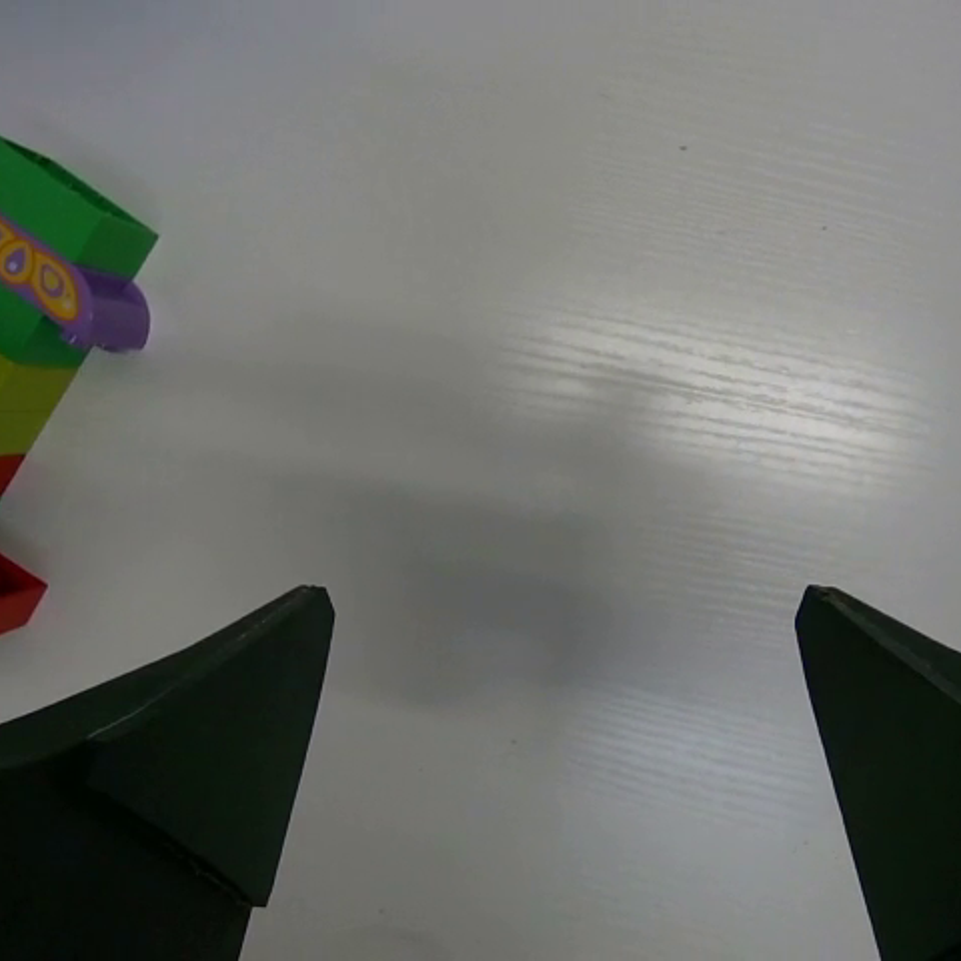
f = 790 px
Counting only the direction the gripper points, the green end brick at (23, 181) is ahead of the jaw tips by 6 inches.
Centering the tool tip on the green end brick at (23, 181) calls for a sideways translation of 7 inches to the left.
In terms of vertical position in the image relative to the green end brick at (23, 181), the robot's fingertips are further down.
